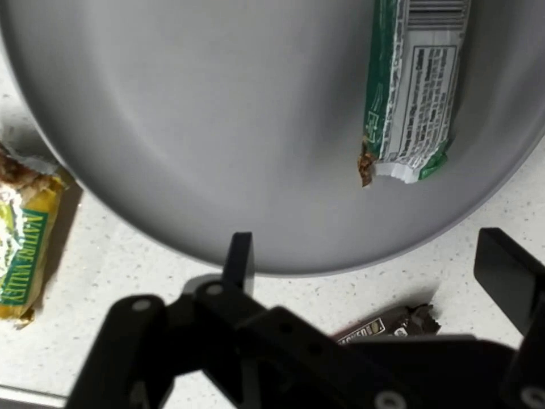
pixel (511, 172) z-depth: 8.7 in
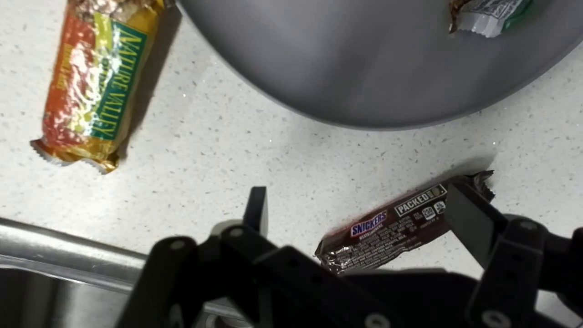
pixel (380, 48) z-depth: 7.7 in
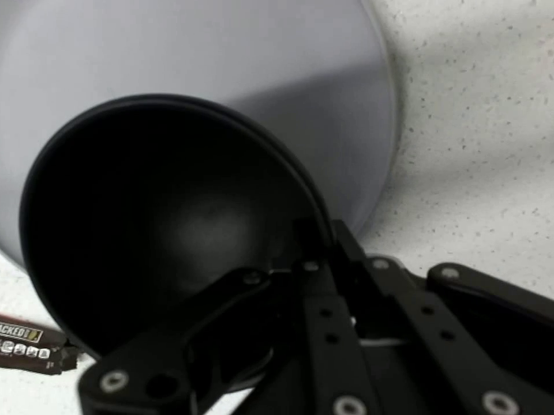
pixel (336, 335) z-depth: 3.5 in
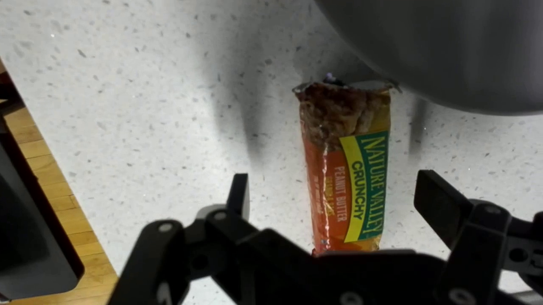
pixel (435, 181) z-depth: 5.6 in
